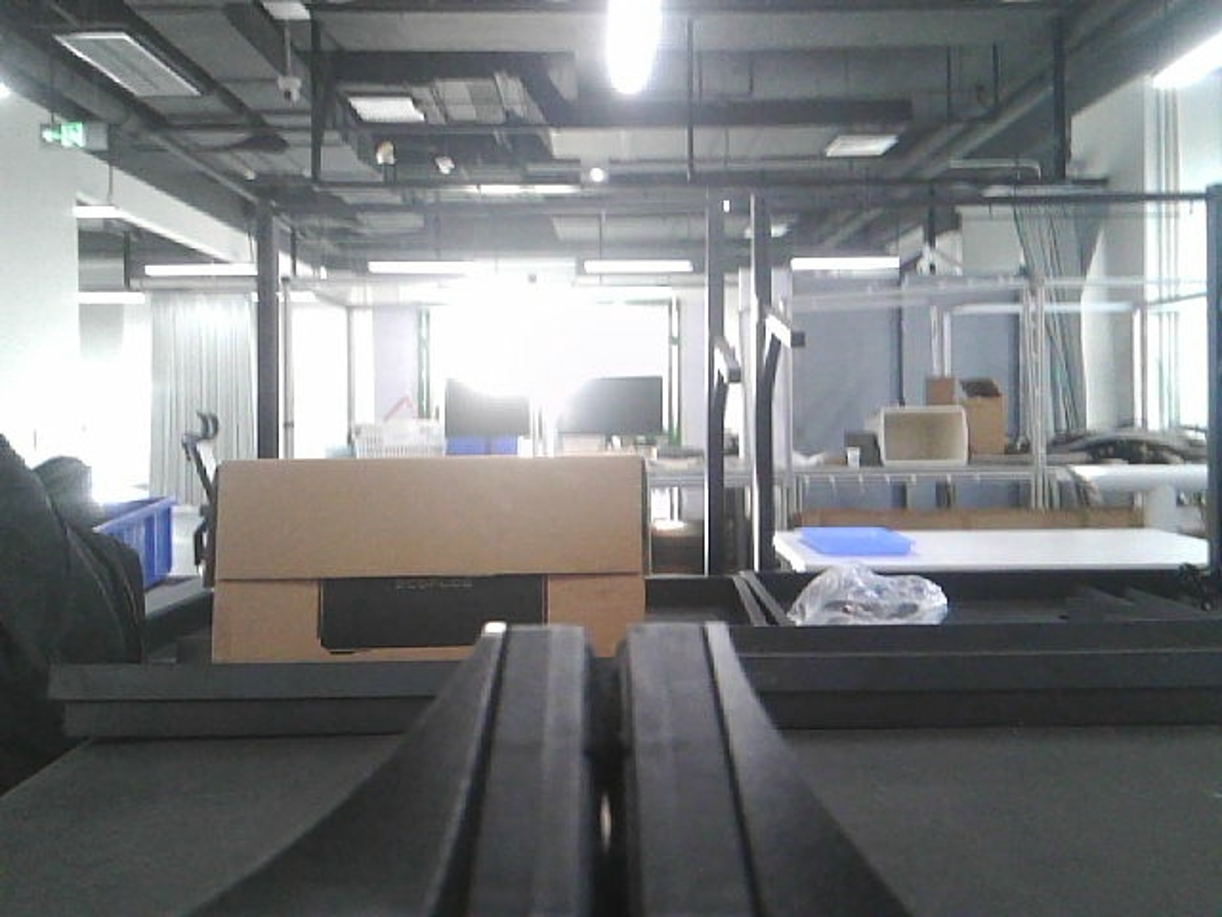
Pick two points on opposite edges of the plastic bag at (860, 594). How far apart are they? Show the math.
Real size ≈ 25.3 cm
Opposite edges: (800, 595), (941, 593)
Size in pixels = √((941 - 800)² + (595 - 593)²) = 141 px
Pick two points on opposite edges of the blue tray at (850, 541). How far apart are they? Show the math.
Real size ≈ 27.0 cm
Opposite edges: (802, 541), (911, 541)
Size in pixels = 911 - 802 = 109 px
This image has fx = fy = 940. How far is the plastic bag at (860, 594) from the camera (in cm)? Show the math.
Depth = focal length · real size / size in pixels = 940 · 25.3 / 141 = 168.7 cm
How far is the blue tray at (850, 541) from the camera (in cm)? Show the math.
Depth = focal length · real size / size in pixels = 940 · 27.0 / 109 = 232.8 cm
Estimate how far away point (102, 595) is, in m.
1.266
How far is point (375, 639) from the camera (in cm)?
105.0
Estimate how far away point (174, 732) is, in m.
1.022
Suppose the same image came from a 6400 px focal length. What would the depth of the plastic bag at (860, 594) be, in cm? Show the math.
Depth = focal length · real size / size in pixels = 6400 · 25.3 / 141 = 1148.4 cm
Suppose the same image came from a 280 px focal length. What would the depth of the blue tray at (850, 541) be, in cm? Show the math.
Depth = focal length · real size / size in pixels = 280 · 27.0 / 109 = 69.4 cm
